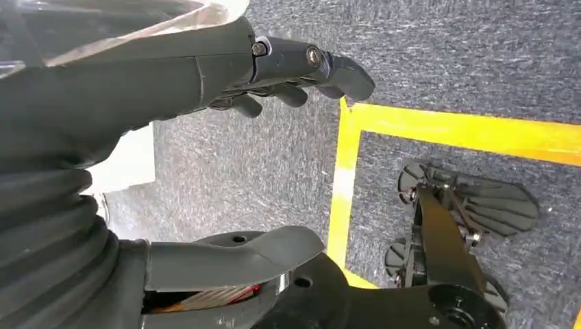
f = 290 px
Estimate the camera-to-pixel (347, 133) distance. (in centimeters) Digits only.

75.3

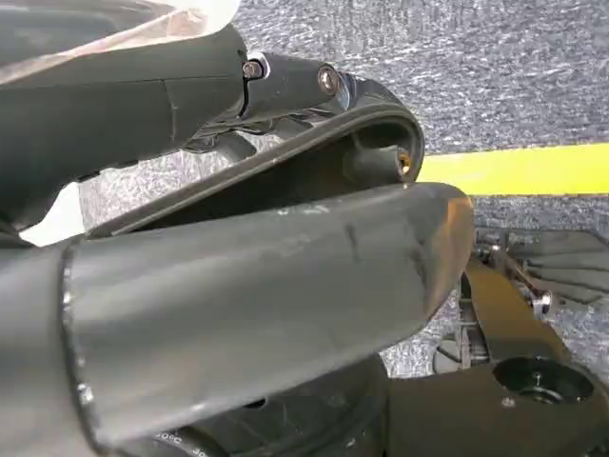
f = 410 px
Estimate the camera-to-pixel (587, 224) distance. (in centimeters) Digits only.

56.3

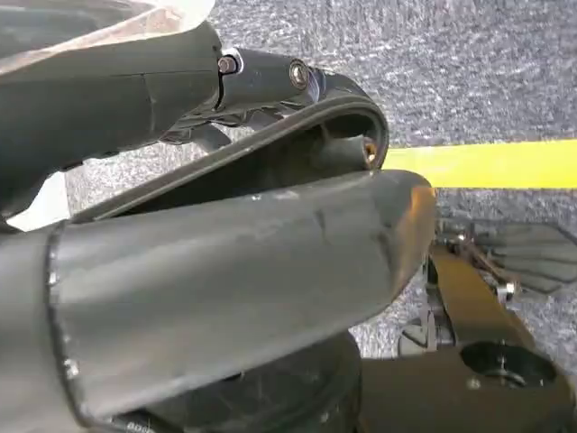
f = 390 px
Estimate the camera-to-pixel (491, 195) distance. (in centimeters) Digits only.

60.8

